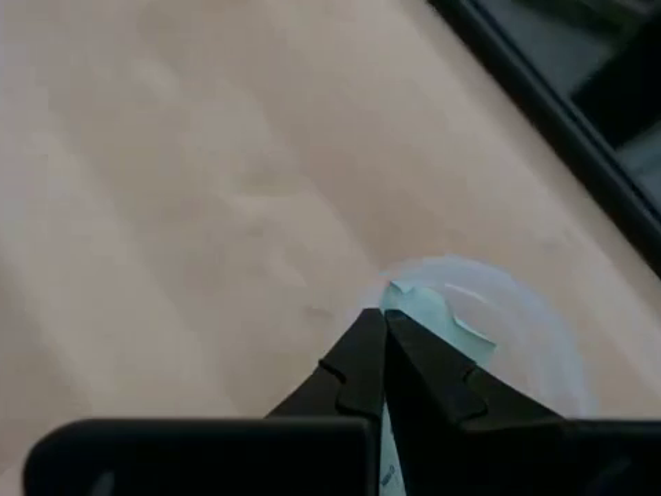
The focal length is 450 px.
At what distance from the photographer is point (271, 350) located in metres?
0.200

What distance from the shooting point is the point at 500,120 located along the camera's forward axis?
11.36 inches

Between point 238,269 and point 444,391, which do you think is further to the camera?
point 238,269

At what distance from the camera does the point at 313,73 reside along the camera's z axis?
265 mm

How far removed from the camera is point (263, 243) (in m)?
0.218

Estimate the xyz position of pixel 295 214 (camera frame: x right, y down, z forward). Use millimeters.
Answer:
(-18, -17, 228)

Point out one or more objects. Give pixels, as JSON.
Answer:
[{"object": "small pale green-and-white packet", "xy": [415, 296]}, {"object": "small round clear plastic tub", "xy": [521, 345]}]

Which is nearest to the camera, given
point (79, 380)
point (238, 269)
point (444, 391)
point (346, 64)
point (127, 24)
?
point (444, 391)

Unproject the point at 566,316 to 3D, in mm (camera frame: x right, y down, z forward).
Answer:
(132, 38, 245)

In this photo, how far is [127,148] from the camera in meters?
0.219

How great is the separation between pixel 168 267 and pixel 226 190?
0.158ft

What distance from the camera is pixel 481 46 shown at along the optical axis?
0.301 metres

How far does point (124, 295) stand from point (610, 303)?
10.25 inches

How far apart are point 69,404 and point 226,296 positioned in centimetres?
7.4

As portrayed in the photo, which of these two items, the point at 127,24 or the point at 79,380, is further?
the point at 127,24

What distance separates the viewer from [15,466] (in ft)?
0.535

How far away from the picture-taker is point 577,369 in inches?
9.18

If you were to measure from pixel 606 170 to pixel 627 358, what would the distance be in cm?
11.6
